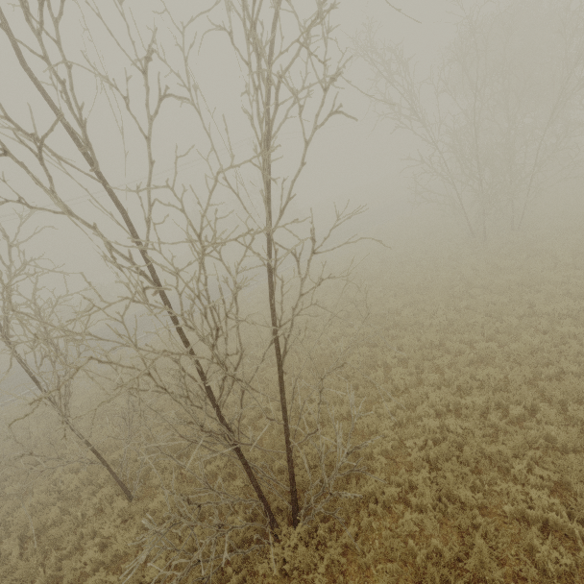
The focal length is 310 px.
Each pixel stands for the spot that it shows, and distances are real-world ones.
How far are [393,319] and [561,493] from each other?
815 cm

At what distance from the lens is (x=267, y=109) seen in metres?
5.26

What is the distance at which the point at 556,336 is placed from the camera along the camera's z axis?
30.6 feet

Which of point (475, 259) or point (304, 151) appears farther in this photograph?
point (475, 259)

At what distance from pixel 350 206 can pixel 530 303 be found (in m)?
34.2

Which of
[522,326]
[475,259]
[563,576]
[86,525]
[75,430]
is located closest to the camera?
[563,576]

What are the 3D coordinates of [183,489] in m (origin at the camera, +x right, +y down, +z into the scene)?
(-2.99, 5.47, 8.48)

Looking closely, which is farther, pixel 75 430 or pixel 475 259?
pixel 475 259

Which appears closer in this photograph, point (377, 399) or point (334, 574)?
point (334, 574)

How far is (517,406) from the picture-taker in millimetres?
7549

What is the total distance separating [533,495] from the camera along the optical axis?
564 centimetres

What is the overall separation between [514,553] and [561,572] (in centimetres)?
64

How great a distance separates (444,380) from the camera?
9.54m

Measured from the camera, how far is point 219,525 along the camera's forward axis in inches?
190

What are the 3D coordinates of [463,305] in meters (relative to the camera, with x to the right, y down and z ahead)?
(6.94, 0.56, 12.28)

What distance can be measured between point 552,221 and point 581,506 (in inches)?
726

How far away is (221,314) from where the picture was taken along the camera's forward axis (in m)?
20.6

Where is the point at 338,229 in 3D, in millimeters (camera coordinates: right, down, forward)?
(5010, -6725, 32883)

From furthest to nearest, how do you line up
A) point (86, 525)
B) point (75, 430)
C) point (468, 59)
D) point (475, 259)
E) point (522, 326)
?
1. point (468, 59)
2. point (475, 259)
3. point (522, 326)
4. point (86, 525)
5. point (75, 430)

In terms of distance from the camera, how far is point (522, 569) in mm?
5124

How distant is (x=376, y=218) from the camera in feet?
106
